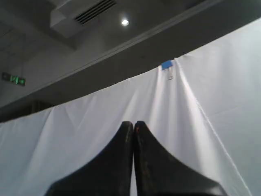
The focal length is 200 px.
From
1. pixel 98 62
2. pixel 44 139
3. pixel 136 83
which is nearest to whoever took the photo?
pixel 136 83

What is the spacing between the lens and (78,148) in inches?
32.90

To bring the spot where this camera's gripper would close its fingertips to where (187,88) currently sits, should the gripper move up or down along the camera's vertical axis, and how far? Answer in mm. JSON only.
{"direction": "up", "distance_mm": 39}

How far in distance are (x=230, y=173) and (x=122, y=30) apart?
6.140ft

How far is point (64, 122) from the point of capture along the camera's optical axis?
3.075 feet

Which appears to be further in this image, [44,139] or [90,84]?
[90,84]

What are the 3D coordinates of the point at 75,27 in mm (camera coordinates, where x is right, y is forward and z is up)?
(-636, 2359, 725)

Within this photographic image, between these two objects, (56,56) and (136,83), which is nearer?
(136,83)

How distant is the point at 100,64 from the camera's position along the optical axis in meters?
2.087

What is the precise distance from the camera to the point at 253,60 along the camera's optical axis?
631mm

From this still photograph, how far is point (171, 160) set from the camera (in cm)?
7.4

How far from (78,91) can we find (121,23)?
93.6 centimetres

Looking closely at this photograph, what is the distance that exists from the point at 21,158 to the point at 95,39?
163.8cm

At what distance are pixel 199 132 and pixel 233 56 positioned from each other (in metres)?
0.277

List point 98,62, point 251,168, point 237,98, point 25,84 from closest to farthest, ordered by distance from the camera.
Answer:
point 251,168 → point 237,98 → point 98,62 → point 25,84

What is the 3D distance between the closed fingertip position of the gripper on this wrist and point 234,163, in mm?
555

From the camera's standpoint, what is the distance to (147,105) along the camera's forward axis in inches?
28.04

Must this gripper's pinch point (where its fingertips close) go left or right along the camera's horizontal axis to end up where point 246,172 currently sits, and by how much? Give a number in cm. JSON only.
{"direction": "right", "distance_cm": 30.9}

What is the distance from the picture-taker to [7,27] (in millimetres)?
2429

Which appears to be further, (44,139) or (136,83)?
(44,139)

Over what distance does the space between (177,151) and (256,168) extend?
0.679 feet

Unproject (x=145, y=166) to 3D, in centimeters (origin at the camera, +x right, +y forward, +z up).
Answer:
(0.5, 7.0, -2.6)

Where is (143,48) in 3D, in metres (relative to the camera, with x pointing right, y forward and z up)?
(0.130, 1.917, 0.402)

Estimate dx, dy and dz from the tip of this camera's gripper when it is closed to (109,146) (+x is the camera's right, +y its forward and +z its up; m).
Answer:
(-0.010, -0.035, 0.010)

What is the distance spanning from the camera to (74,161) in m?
0.822

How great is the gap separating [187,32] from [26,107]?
84.30 inches

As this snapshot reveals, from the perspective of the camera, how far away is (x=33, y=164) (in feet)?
3.028
